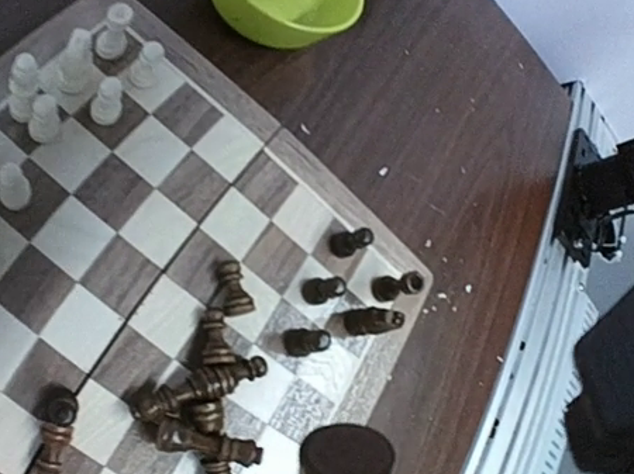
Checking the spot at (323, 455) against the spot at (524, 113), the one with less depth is the spot at (323, 455).
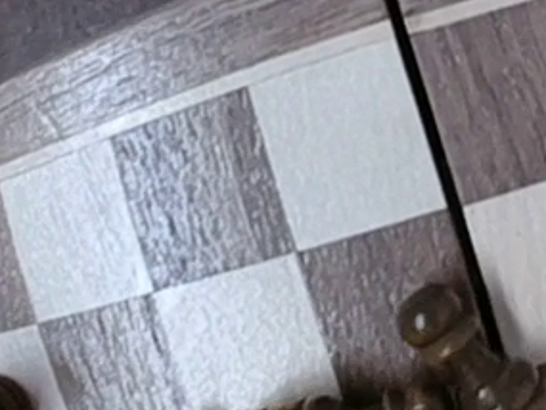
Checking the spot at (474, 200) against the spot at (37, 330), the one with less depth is the spot at (474, 200).
